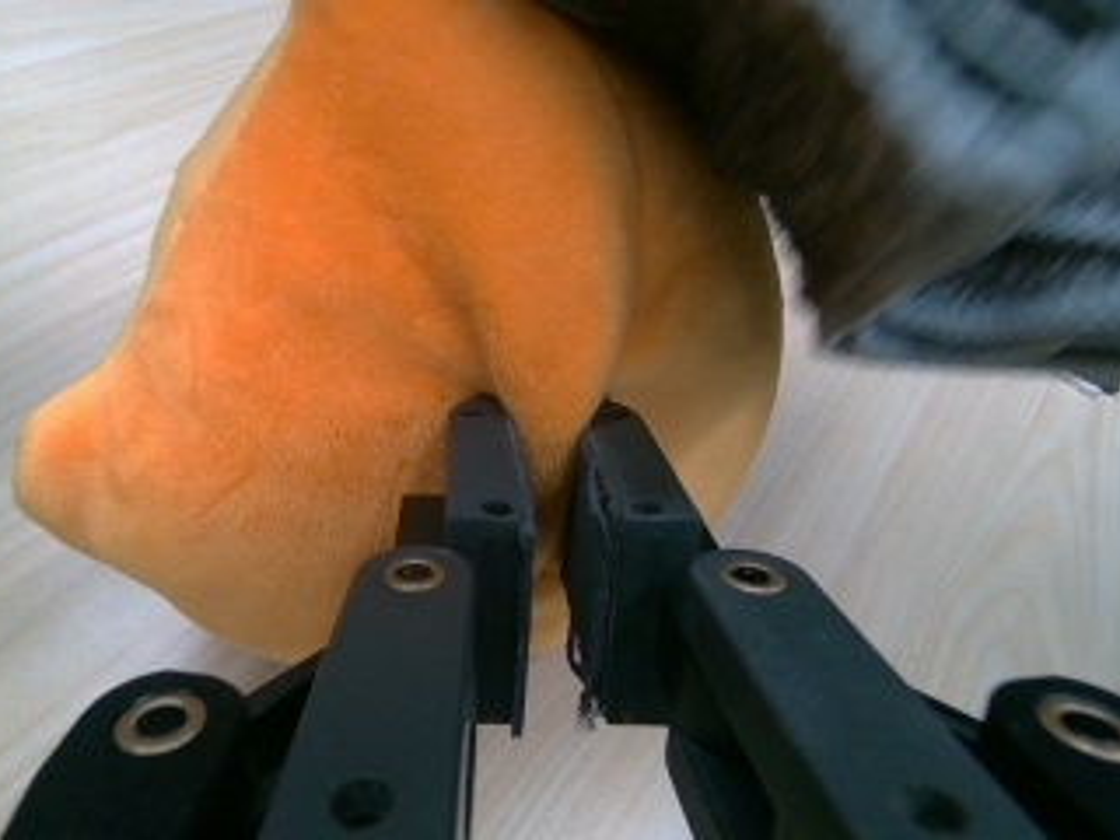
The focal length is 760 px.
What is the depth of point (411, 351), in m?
0.102
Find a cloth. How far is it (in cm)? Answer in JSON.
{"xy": [971, 141], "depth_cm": 9.1}
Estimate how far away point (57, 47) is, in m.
0.339
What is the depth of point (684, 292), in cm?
10.9
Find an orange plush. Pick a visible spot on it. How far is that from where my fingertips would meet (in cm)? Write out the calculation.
Where the fingertips would meet: at (537, 470), depth: about 11.4 cm
Orange plush: at (460, 229), depth: about 9.3 cm
Ahead = object depth - fingertip depth = 9.3 - 11.4 = -2.1 cm
Right of the fingertips: about -1.1 cm
Down from the fingertips: about -3.1 cm
Distance = sqrt(ahead^2 + right^2 + down^2) = sqrt((-2.1)^2 + (-1.1)^2 + (-3.1)^2) = 3.9 cm
